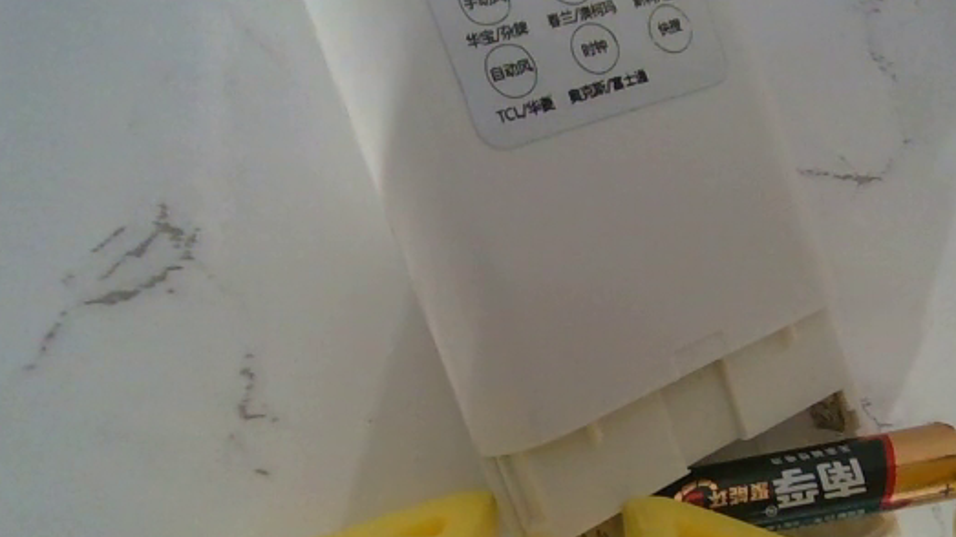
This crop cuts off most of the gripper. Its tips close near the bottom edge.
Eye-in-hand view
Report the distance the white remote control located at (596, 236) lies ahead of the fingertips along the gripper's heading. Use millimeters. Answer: Around 9 millimeters forward.
